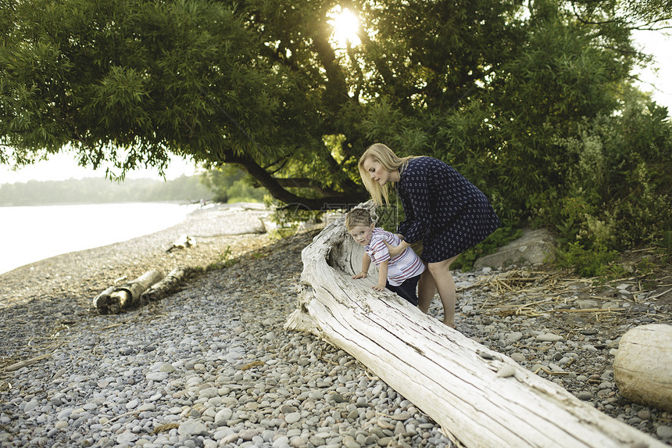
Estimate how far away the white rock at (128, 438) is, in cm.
280.5
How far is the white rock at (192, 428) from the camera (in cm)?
285.0
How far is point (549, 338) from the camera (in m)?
3.885
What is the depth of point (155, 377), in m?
3.782
